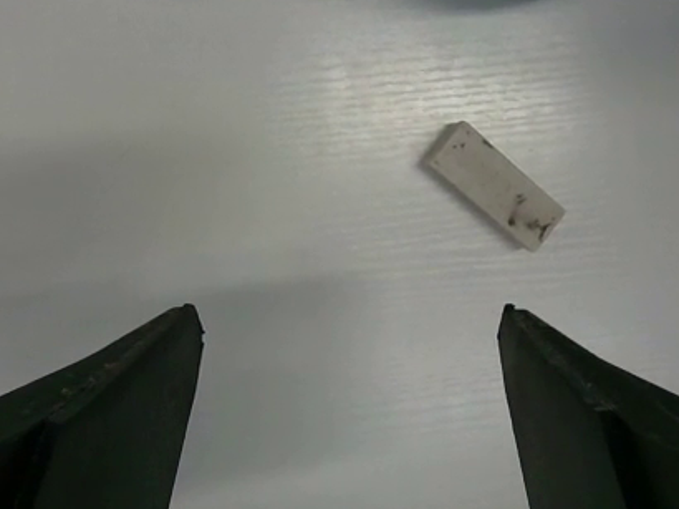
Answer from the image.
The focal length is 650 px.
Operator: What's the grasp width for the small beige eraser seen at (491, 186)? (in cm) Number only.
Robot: 2.1
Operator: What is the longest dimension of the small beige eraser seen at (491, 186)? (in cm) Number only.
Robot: 5.6
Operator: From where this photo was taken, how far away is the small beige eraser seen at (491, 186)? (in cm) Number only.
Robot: 24.1
